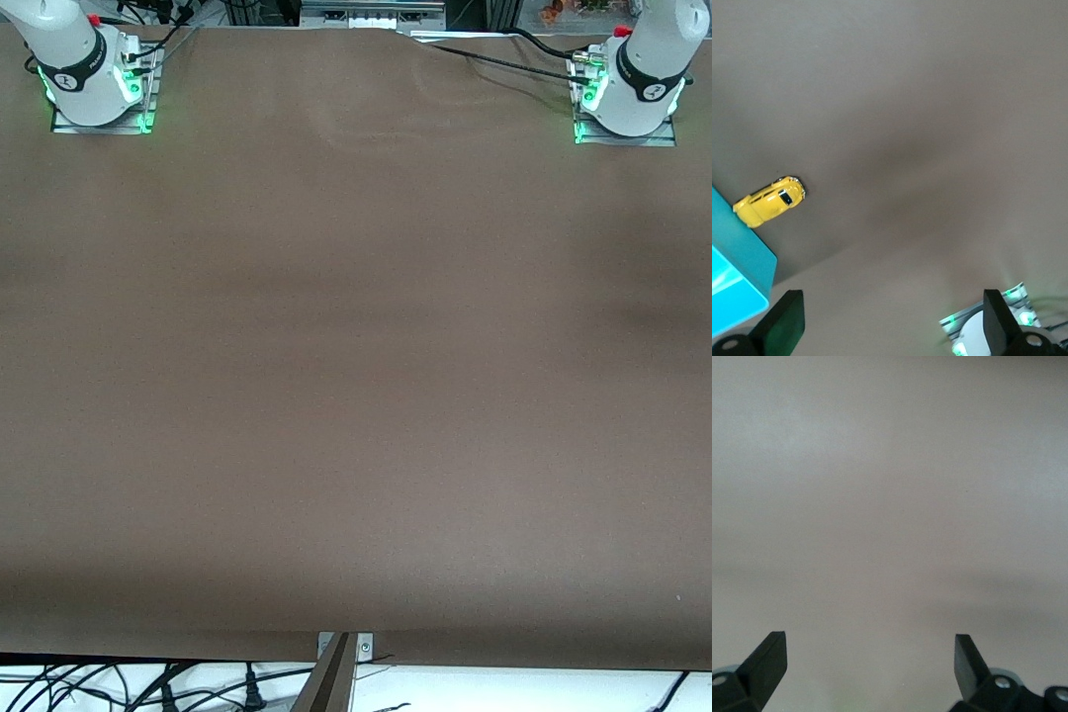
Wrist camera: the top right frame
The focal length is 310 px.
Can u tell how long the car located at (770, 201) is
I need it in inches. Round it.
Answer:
About 4 inches.
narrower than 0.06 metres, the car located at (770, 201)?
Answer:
yes
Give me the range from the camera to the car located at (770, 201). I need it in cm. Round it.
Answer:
45 centimetres or so.
